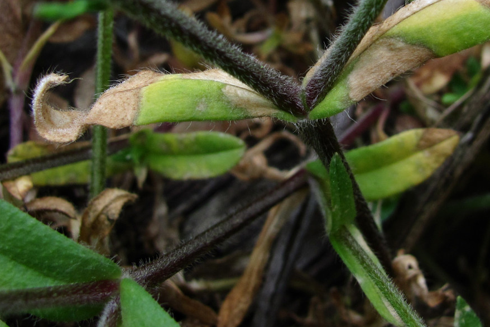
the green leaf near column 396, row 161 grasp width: 5mm
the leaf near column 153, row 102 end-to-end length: 20mm
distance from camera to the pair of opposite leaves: 56mm
